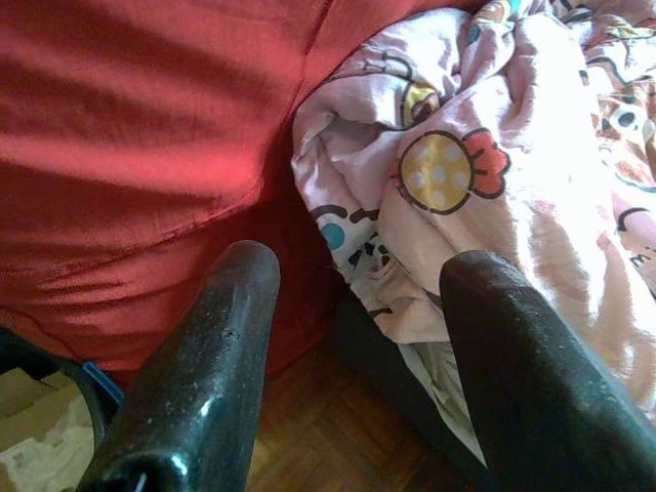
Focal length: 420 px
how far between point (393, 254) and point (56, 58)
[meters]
0.284 meters
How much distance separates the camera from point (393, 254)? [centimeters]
38.1 centimeters
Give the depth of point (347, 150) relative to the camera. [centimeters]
41.0 centimeters
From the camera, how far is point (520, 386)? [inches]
2.6 inches
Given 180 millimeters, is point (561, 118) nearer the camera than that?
No
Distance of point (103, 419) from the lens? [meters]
0.434 meters
